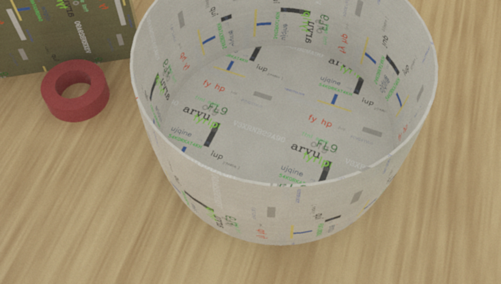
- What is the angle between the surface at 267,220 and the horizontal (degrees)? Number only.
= 87
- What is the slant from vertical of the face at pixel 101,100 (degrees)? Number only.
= 0
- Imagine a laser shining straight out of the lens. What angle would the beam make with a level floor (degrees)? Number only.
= 58
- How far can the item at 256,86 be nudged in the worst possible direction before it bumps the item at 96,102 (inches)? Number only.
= 2
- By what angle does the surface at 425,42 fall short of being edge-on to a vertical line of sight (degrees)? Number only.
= 0
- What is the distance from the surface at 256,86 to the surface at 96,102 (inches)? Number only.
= 6
